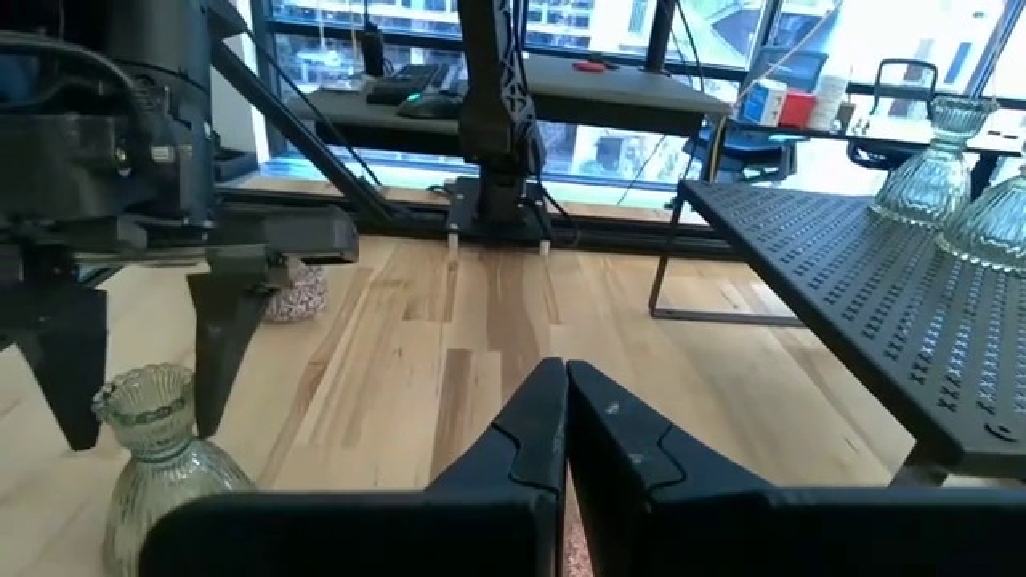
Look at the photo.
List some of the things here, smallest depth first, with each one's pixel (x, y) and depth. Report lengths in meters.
- clear ribbed glass: [149, 409], 0.224 m
- black metal rack: [938, 338], 0.244 m
- clear ribbed glass: [932, 186], 0.396 m
- black keyboard: [411, 79], 1.062 m
- red object: [797, 109], 2.092 m
- black office chair: [917, 87], 2.968 m
- black office chair: [775, 159], 3.017 m

